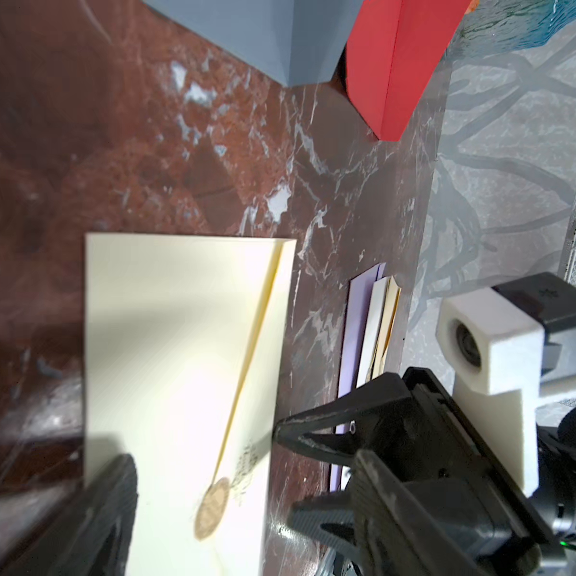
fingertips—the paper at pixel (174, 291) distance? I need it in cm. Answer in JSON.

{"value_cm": 5.5}

